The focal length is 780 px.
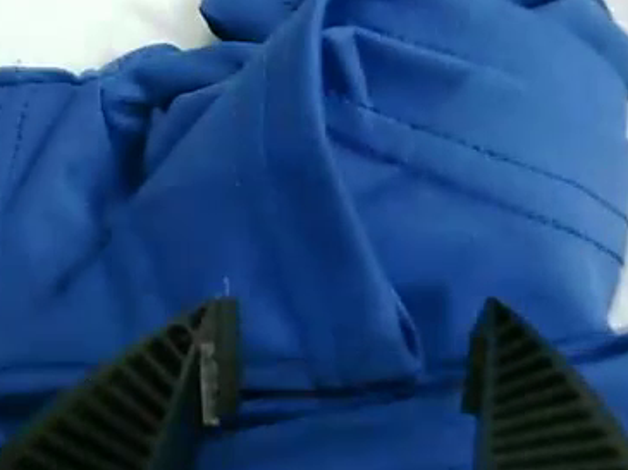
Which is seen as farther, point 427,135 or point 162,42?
point 162,42

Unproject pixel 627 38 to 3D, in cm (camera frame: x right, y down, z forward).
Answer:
(6.6, -4.1, 16.7)

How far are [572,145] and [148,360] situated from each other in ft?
0.298

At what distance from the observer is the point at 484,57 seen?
0.147 m

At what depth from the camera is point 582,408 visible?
4.00 inches

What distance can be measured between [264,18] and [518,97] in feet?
0.202

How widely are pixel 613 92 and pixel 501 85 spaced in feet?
0.092

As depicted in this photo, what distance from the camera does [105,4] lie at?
0.191m

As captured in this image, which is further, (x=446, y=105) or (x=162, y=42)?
(x=162, y=42)

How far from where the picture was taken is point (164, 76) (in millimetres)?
175

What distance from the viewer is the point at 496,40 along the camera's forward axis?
0.484ft

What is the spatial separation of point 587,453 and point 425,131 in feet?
0.228

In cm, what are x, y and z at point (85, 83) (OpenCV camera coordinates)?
(-5.5, -3.6, 18.4)

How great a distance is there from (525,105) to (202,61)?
7.1 cm

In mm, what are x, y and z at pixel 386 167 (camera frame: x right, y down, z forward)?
(14, -13, 147)

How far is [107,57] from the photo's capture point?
0.629 feet

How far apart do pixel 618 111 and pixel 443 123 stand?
1.59 inches

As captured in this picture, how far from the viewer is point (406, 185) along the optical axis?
0.147 metres

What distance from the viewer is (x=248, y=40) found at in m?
0.179

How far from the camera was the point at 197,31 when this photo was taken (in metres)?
0.188
